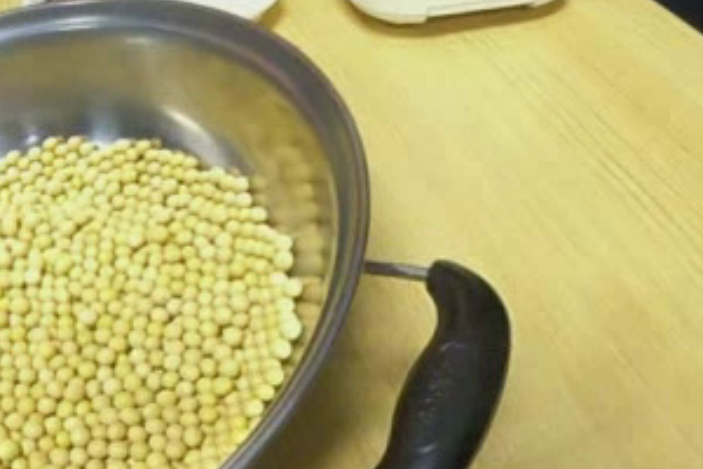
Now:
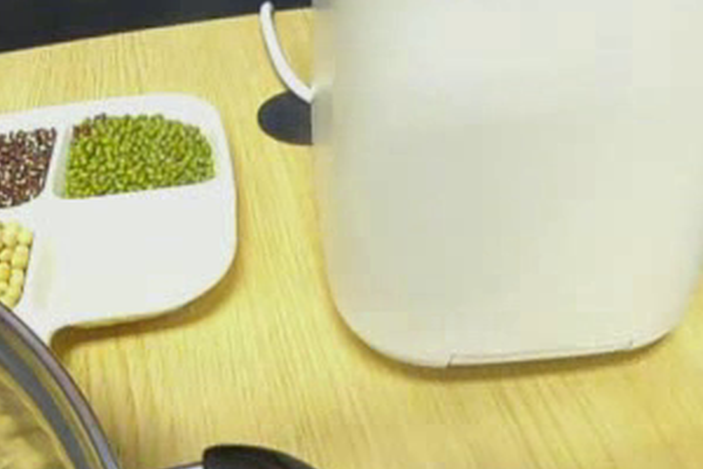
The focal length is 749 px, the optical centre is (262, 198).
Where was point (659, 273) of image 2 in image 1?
out of view
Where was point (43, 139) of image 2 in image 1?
out of view
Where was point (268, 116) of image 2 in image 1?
out of view
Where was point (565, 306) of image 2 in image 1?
out of view
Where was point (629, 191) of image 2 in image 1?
out of view
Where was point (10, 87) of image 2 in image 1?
out of view
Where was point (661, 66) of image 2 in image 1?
out of view
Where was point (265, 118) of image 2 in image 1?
out of view
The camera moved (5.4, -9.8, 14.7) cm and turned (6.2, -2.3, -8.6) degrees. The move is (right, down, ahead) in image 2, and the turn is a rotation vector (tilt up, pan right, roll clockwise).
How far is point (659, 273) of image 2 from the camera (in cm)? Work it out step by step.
In image 1: out of view, so can't triangulate
Depth ≈ 18.7 cm
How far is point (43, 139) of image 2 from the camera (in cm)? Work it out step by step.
In image 1: out of view, so can't triangulate
Depth ≈ 34.5 cm
